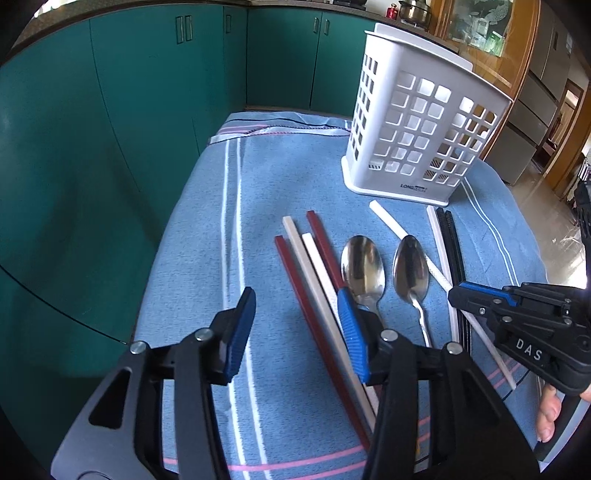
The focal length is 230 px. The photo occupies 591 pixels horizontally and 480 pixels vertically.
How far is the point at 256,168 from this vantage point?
0.23 meters

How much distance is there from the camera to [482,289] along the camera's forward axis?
124 millimetres

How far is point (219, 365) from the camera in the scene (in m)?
0.07

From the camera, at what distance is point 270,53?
1.03 metres

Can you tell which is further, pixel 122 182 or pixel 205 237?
pixel 122 182

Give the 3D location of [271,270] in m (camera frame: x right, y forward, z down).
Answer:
(-0.018, 0.169, 0.027)

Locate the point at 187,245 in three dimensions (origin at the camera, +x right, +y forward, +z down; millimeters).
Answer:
(-89, 172, 9)

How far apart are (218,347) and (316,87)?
150.4 centimetres

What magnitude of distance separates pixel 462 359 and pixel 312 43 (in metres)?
1.47

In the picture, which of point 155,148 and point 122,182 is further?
point 155,148

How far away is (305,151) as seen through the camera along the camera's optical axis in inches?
9.99

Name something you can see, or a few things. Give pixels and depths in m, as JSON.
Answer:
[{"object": "blue striped cloth", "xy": [295, 177], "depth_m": 0.228}]

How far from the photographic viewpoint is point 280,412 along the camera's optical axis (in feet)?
0.36

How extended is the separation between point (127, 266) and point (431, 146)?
0.66 metres

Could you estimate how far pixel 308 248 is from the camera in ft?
0.59

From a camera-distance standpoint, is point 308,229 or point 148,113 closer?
point 308,229

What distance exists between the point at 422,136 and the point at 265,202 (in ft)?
0.51

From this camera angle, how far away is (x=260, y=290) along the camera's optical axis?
159 mm
